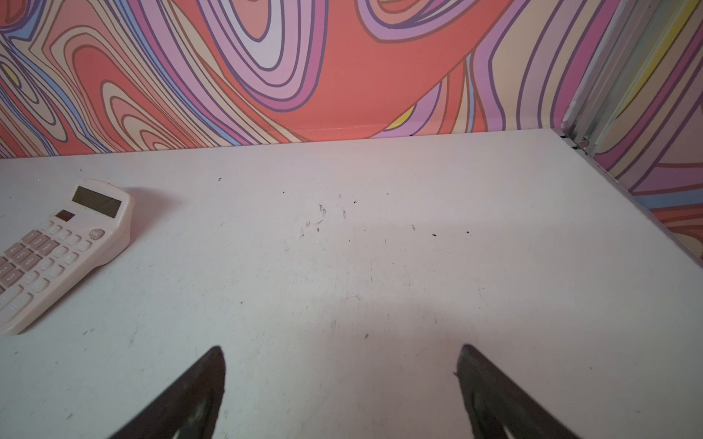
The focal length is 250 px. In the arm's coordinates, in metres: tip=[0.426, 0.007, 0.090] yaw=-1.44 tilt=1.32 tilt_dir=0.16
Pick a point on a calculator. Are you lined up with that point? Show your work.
Calculator: at (79, 240)
Spot straight below the gripper: (349, 415)
Error right in the image ~ -0.271 m
Error up in the image ~ 0.141 m
Image right, in the arm's axes = (cos(yaw), sin(yaw)) = (cos(-1.44), sin(-1.44)) = (0.130, -0.991)
Image up, in the arm's axes = (-sin(yaw), cos(yaw)) = (0.991, 0.130)
Move = error right * image right + error up * image up = -0.271 * (0.130, -0.991) + 0.141 * (0.991, 0.130) = (0.105, 0.287) m
Goal = tip + move = (0.426, 0.007) + (0.105, 0.287) = (0.531, 0.294) m
Length of the move = sqrt(0.105**2 + 0.287**2) = 0.306 m
Lined up (within 0.02 m)? 0.306 >= 0.02, so no
